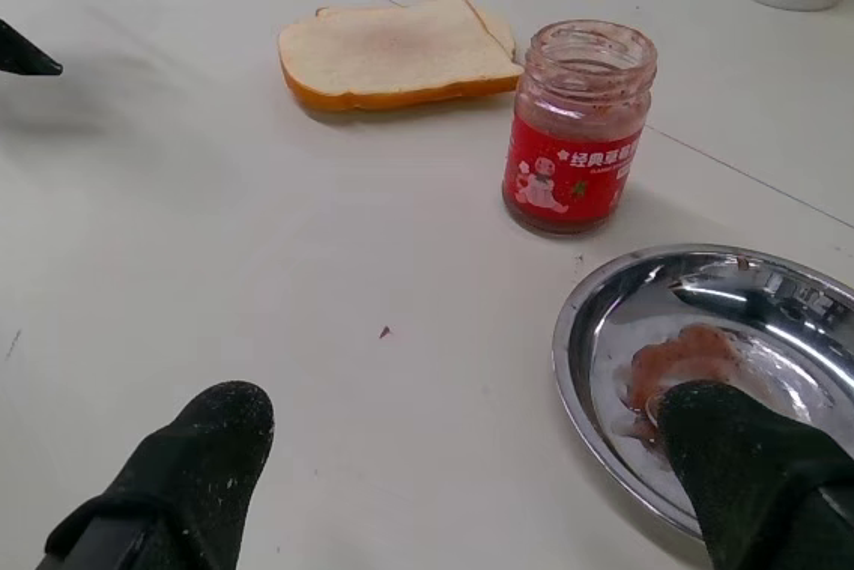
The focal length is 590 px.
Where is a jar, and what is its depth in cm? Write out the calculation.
Position in the image: (578, 128)
Edges: (514, 110), (637, 140)
Size in the image = sqrt((637 - 514)^2 + (140 - 110)^2) = 127 px
True size: about 5.5 cm
Distance from the camera = focal length * true size / size in the image = 590 * 5.5 / 127 = 25.6 cm
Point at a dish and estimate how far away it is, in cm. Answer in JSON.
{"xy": [775, 324], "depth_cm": 24.5}
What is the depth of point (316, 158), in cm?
32.9
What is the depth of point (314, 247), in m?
0.284
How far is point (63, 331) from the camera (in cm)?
25.1
